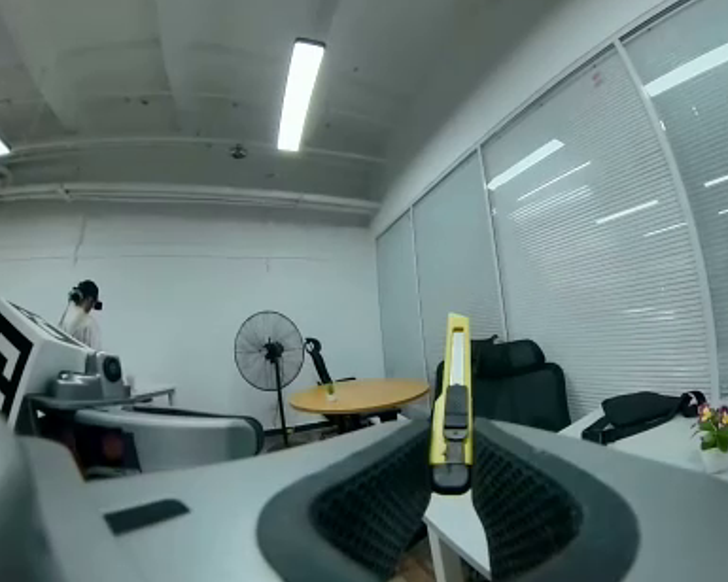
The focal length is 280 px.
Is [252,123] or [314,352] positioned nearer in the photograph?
[314,352]

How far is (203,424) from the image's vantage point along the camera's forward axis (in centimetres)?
15.0

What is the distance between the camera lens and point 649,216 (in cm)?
70.9

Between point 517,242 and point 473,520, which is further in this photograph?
point 517,242

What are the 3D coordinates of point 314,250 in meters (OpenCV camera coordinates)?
(-0.619, -0.500, 3.650)

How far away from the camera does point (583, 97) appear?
93.2 cm

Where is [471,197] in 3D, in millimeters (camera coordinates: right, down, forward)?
(720, -659, 1814)

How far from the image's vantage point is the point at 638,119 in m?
0.695

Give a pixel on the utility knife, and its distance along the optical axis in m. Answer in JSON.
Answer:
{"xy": [454, 393], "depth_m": 0.121}

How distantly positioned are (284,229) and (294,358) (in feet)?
5.228

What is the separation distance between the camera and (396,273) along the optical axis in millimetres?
3088

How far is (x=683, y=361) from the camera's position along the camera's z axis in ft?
1.933

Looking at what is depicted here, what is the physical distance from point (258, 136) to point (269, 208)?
0.935 m

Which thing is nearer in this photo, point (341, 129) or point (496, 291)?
point (496, 291)

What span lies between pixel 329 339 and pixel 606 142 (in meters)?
3.239

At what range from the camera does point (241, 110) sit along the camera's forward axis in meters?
3.017

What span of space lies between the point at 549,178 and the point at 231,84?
10.530 ft

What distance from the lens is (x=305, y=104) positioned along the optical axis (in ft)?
6.592
